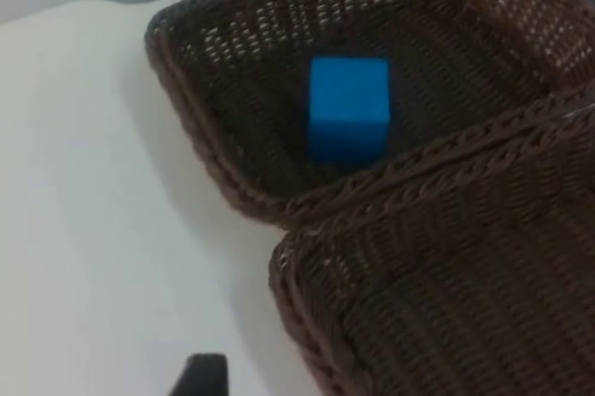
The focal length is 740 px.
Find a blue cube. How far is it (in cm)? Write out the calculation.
Pixel: (350, 86)
Opposite edges: (347, 164), (351, 59)
Apparent size = sqrt((351 - 347)^2 + (164 - 59)^2) = 105 px
Real size ≈ 7.0 cm
Distance from the camera = focal length * real size / apparent size = 740 * 7.0 / 105 = 49.3 cm
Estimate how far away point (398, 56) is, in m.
0.556
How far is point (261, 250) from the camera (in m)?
0.493
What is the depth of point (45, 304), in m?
0.477
